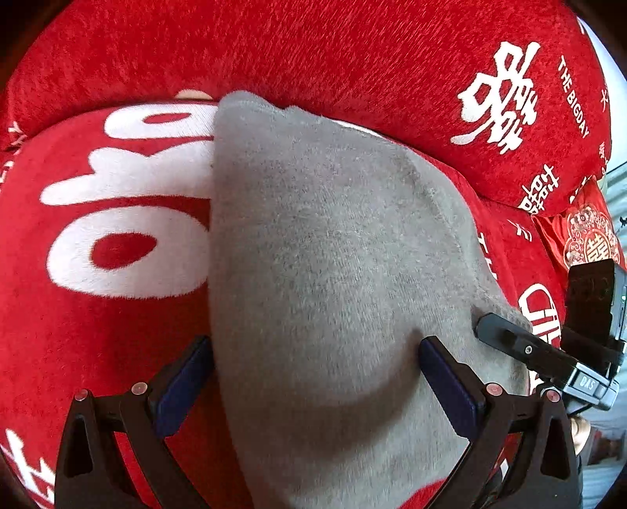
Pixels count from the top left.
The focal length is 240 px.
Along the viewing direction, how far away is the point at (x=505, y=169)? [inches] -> About 11.6 in.
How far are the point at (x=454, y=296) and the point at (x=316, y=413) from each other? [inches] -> About 4.3 in.
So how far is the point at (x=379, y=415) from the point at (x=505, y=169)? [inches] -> About 17.0 in.
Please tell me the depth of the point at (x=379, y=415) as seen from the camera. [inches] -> About 3.6 in.
